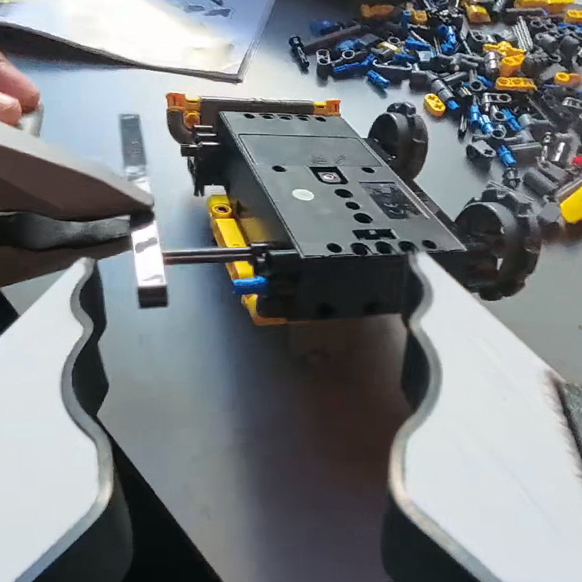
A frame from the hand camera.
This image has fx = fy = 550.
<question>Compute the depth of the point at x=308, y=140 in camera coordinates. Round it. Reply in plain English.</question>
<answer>From the look of it, the point at x=308, y=140 is 22 centimeters from the camera.</answer>
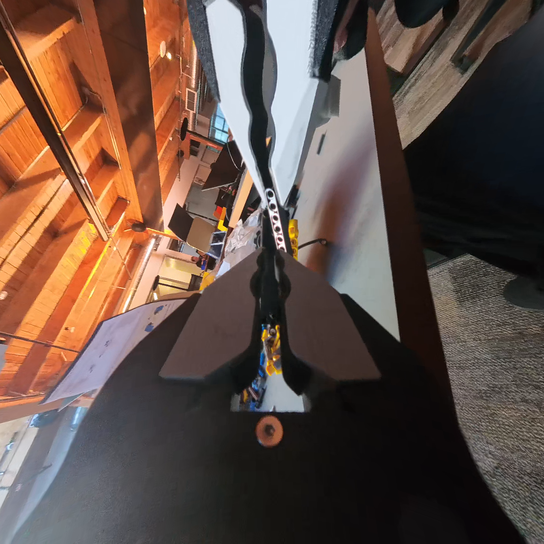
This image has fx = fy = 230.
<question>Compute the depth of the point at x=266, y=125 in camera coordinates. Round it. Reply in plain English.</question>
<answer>From the look of it, the point at x=266, y=125 is 14 centimeters from the camera.</answer>
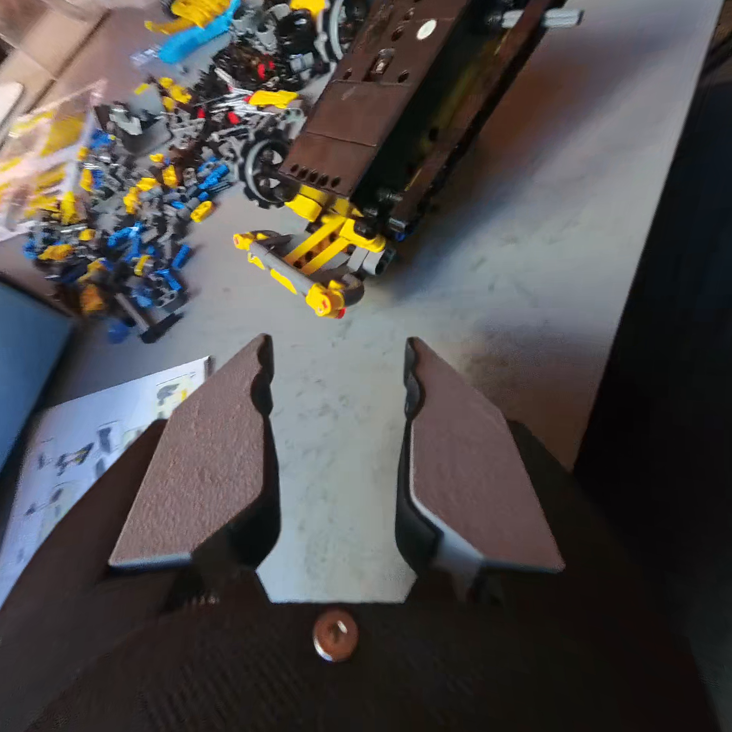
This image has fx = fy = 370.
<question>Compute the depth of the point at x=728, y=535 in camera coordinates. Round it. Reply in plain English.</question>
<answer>From the look of it, the point at x=728, y=535 is 19 centimeters from the camera.</answer>
